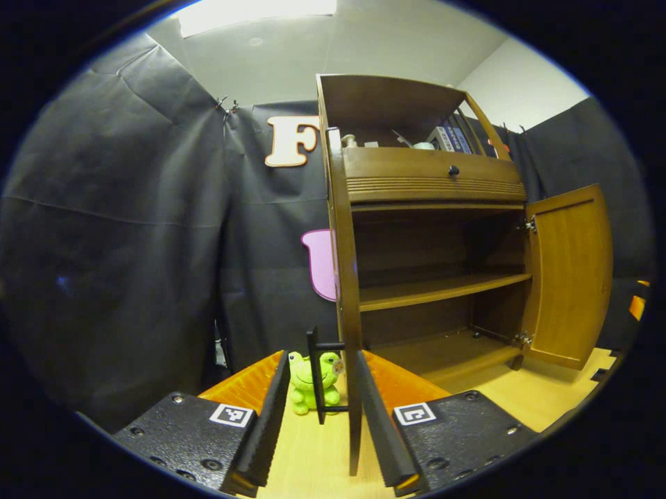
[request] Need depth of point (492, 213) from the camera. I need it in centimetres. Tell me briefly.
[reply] Point (492, 213) is at a depth of 51.0 centimetres.
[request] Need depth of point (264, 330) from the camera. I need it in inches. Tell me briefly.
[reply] The camera is separated from point (264, 330) by 29.5 inches.
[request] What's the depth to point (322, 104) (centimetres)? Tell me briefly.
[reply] The distance between the lens and point (322, 104) is 46.2 centimetres.
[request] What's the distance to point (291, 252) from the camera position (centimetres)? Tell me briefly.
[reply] The distance between the lens and point (291, 252) is 78.8 centimetres.
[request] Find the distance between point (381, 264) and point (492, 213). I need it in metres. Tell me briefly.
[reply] The distance of point (381, 264) from point (492, 213) is about 0.429 metres.
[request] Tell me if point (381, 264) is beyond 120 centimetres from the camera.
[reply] no
